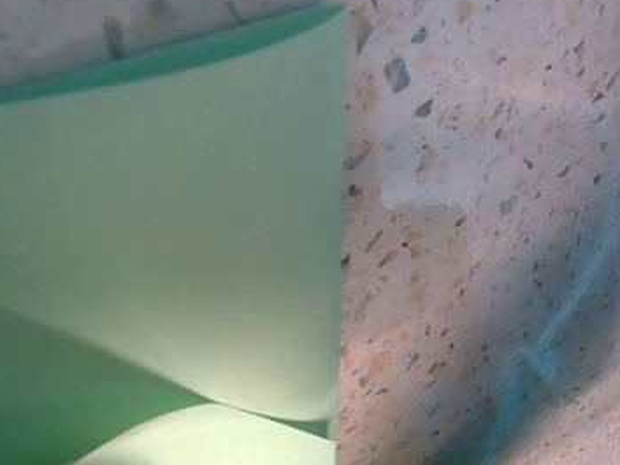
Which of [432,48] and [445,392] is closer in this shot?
[432,48]

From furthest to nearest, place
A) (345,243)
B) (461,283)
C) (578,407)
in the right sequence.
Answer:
(578,407), (461,283), (345,243)

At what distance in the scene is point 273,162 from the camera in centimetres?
7.4

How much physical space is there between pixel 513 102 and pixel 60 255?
67mm

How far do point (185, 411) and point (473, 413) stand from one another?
0.266 ft

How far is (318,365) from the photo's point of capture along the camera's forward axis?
9.6 cm

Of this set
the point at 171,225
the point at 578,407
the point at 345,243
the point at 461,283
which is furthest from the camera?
the point at 578,407

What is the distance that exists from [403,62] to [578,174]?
57 mm

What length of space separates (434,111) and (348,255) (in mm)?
22

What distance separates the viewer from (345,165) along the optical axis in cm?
8.3

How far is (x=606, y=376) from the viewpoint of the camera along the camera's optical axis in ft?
0.632

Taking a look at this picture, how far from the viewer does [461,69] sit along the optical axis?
0.088m

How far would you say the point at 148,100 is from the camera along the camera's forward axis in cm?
6.1

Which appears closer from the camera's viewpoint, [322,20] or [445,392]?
[322,20]

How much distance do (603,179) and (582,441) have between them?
0.113 metres

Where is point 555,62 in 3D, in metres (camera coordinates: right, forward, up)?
(0.036, 0.102, 0.025)

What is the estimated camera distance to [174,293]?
73mm

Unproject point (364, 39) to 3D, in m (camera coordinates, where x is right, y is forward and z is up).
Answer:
(0.006, 0.076, 0.021)

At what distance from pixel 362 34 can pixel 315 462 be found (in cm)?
6.6

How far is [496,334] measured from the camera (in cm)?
13.2

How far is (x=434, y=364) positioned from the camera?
12.2 centimetres

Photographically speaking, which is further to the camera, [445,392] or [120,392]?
[445,392]

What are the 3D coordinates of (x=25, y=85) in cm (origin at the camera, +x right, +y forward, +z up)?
(-2.3, 5.5, 1.2)
